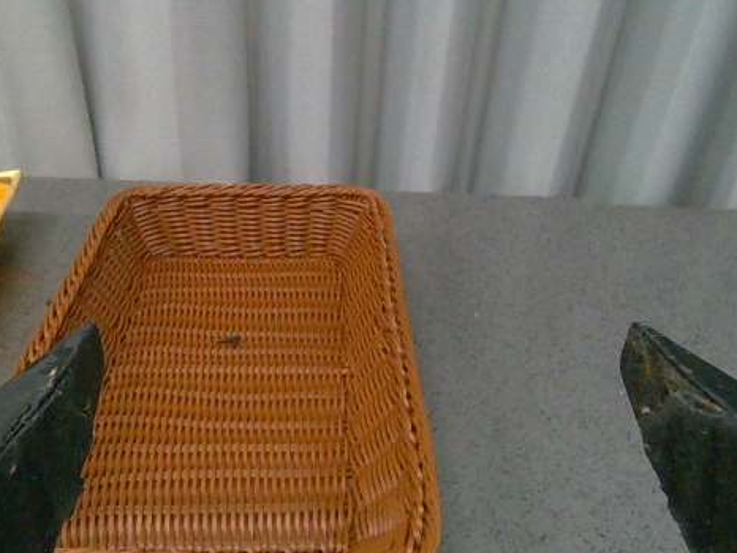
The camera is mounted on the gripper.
The brown basket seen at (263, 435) is to the right of the end effector, true?
[a] No
[b] Yes
a

How far is the brown basket in front of your fingers, counting only the gripper's forward direction?
[a] 0.196 metres
[b] 0.094 metres
a

Would the jaws have to travel up or down in the wrist-cam image to be aimed directly at the brown basket?
[a] up
[b] down
b

